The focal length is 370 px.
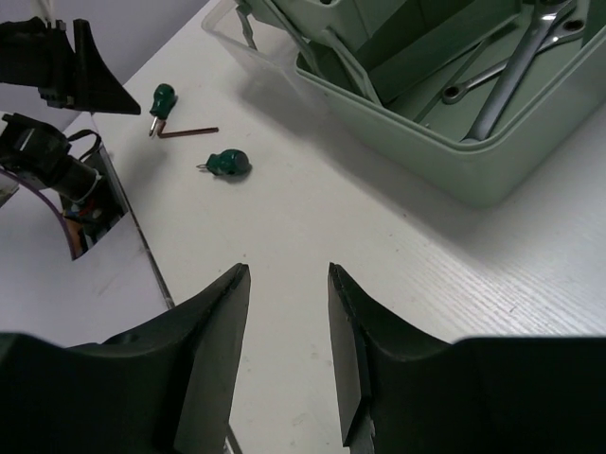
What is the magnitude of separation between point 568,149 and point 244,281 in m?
0.305

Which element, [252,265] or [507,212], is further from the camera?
[252,265]

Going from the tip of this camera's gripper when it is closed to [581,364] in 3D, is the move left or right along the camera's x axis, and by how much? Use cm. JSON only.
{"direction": "right", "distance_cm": 3.1}

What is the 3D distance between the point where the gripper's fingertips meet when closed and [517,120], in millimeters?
170

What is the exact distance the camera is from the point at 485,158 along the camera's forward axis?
22.9 cm

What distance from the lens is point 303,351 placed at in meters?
0.331

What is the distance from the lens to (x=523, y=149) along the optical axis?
0.253m

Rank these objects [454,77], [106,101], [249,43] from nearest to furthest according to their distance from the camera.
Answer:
[454,77] < [249,43] < [106,101]

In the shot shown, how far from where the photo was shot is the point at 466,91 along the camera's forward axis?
0.368 meters

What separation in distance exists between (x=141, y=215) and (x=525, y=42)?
0.516 m

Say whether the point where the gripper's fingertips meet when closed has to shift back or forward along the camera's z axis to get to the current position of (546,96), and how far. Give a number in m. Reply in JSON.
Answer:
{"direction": "forward", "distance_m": 0.068}

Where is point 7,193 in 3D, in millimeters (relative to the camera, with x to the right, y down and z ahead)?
(-657, -87, 813)

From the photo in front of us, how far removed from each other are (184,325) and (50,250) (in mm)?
669

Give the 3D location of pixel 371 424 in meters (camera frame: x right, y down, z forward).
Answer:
(0.012, 0.035, 0.067)

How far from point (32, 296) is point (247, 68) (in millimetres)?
490

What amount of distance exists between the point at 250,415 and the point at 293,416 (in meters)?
0.043

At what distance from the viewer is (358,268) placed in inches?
13.52

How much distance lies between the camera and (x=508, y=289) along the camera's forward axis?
0.278 m

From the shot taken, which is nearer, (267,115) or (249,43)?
(249,43)

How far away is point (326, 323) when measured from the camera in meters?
0.334

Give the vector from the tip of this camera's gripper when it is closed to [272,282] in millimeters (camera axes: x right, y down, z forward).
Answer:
(-26, 34, 232)

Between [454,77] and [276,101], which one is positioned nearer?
[454,77]

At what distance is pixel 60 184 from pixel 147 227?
175 millimetres

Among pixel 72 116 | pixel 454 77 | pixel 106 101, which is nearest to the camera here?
pixel 454 77

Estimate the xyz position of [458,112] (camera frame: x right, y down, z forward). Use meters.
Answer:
(0.154, -0.119, 0.364)

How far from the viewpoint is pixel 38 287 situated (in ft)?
1.922

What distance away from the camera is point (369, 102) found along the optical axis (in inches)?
10.80
